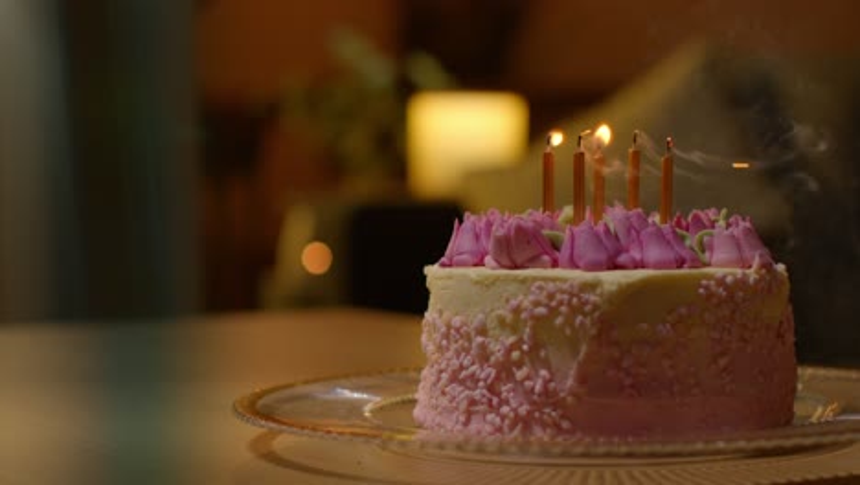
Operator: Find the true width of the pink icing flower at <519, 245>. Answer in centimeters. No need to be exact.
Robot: 3 centimeters.
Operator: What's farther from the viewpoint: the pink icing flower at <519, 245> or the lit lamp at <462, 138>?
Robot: The lit lamp.
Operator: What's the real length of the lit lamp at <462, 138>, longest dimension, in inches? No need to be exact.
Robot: 8 inches.
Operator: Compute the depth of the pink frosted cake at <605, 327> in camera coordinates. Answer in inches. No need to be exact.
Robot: 42 inches.
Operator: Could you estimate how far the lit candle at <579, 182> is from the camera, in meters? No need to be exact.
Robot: 1.16 meters.
